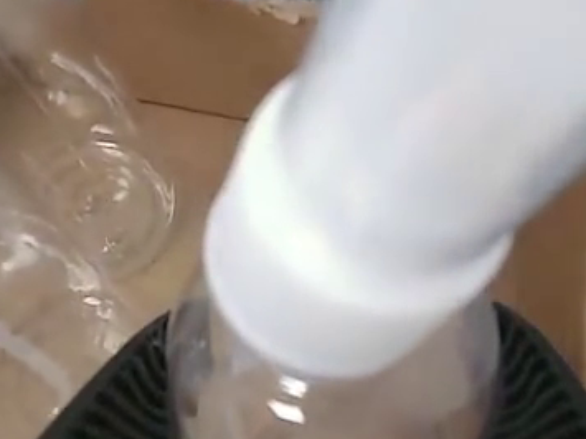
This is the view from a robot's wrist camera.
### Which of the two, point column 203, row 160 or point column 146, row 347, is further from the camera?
Point column 203, row 160.

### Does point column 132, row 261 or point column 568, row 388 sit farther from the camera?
Point column 132, row 261.

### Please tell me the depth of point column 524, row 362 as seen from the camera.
11.2 cm.

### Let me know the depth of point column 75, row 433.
9.7 cm.

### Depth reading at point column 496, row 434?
10.0 cm.

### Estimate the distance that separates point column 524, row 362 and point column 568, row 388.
1.0 cm.

